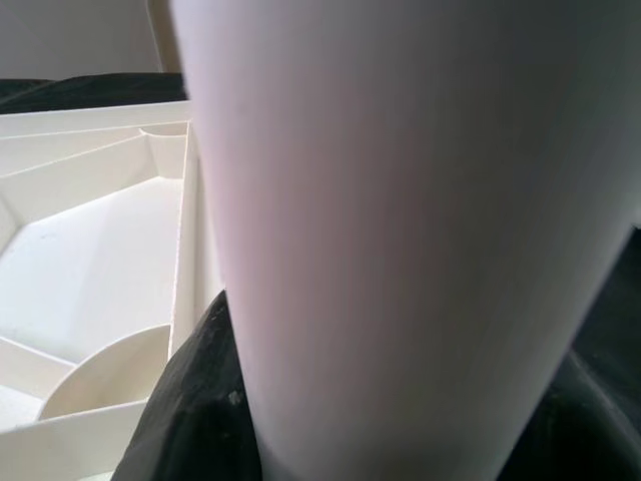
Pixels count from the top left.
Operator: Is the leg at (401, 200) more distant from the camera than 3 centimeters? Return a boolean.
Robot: true
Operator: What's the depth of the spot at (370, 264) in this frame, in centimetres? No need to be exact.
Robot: The spot at (370, 264) appears at a camera distance of 5 centimeters.
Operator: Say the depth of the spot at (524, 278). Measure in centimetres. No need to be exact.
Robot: Seen from the camera, the spot at (524, 278) lies at a depth of 5 centimeters.
